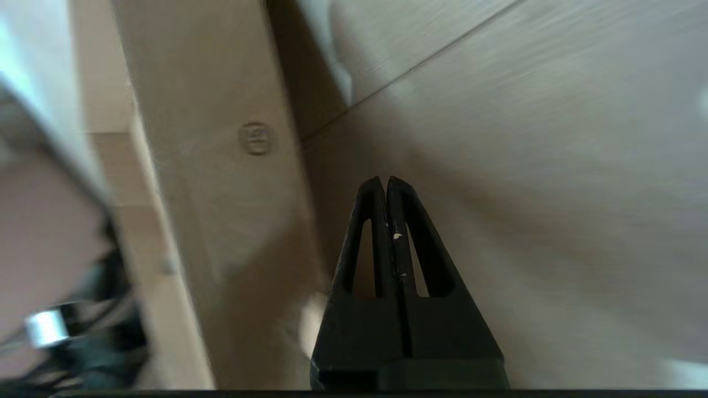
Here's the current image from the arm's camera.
### Depth to pixel <647, 136>, please. Report lengths in inches. Digits only.
3.2

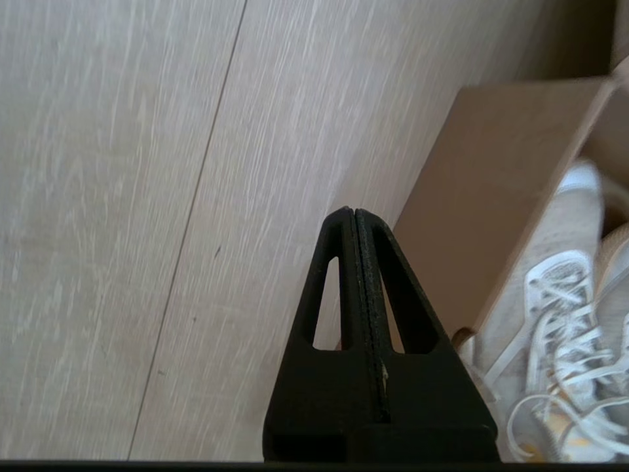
### Depth to pixel <79, 255>, please. Report lengths in inches. Digits only.
10.7

